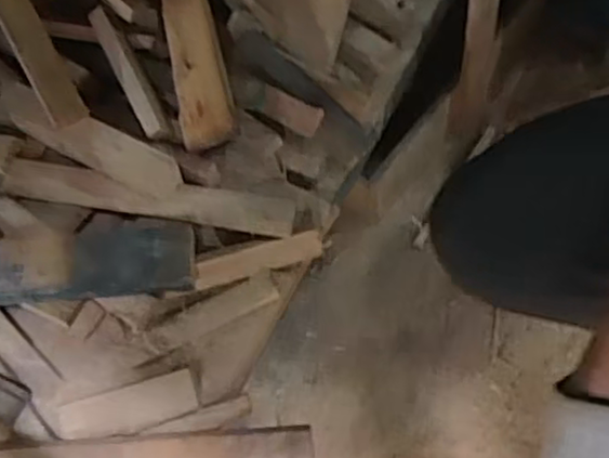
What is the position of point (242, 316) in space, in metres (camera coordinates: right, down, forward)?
(-0.050, 0.071, 0.616)

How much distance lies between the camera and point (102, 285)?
22.79 inches

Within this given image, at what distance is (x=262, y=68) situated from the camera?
2.166 feet

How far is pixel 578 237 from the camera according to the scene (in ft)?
1.36

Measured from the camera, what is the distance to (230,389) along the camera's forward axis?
60.0 centimetres

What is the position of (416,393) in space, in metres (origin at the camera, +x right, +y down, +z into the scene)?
(0.111, 0.162, 0.750)

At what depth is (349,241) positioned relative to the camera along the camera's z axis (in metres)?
0.84

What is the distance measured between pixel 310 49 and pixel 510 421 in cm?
39.7

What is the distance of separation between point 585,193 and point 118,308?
0.36m

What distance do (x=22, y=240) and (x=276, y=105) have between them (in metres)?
0.23

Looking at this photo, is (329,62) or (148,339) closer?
(148,339)

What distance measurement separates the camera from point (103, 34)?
67.0 cm

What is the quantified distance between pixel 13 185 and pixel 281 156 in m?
0.23

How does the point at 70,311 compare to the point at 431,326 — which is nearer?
the point at 70,311

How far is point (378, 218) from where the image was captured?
0.84 meters

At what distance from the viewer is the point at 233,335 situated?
612 mm

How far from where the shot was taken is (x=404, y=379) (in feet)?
2.48

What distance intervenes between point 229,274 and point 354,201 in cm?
26.7

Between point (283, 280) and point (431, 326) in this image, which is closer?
point (283, 280)

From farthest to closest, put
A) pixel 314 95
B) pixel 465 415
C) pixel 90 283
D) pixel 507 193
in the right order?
1. pixel 465 415
2. pixel 314 95
3. pixel 90 283
4. pixel 507 193

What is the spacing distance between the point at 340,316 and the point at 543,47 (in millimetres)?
381

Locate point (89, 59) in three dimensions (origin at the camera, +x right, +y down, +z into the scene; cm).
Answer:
(-19.4, -15.3, 68.4)

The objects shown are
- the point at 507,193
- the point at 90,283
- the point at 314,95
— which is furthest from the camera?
the point at 314,95
